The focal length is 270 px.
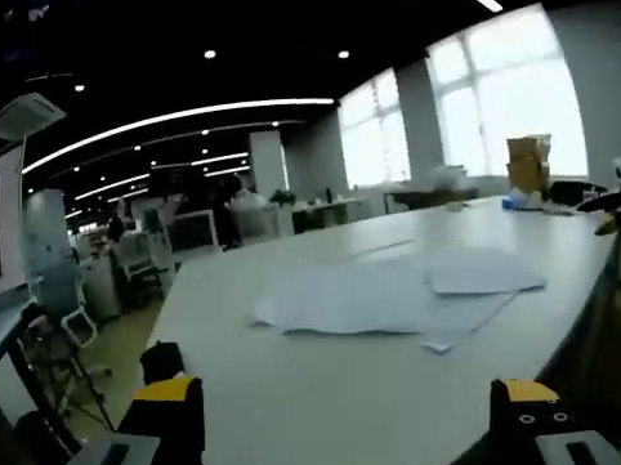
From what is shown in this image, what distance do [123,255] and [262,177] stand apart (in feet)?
12.034

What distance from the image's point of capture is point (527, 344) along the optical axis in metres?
0.211

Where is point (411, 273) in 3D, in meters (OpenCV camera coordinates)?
(0.202, 0.081, 0.512)

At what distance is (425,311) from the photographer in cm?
35.3

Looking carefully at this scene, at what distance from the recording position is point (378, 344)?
300 mm

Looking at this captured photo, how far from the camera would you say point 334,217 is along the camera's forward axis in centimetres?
370.2

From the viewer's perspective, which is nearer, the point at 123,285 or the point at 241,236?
the point at 241,236

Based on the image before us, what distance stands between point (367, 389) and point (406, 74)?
390.3 centimetres

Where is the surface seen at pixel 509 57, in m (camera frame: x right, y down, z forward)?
(1.893, -1.852, 1.741)

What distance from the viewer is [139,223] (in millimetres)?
3802

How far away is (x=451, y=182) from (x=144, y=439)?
290.7 centimetres

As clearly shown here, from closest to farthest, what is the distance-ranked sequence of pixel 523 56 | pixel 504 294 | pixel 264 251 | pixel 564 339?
1. pixel 564 339
2. pixel 504 294
3. pixel 264 251
4. pixel 523 56

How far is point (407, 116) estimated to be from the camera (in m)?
3.311

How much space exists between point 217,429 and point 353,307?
28.1 cm

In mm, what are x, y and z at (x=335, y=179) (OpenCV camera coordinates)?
(515, -1113, 5629)

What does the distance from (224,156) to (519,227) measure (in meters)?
6.597

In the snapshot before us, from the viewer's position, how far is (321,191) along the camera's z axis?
6075mm

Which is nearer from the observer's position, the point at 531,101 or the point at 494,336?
the point at 494,336

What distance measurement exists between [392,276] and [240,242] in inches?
89.09

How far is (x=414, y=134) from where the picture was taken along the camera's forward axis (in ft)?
10.777

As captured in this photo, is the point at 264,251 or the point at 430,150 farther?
the point at 430,150

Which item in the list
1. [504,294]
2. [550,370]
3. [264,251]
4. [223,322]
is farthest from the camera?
[264,251]

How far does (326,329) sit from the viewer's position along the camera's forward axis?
35.9 centimetres
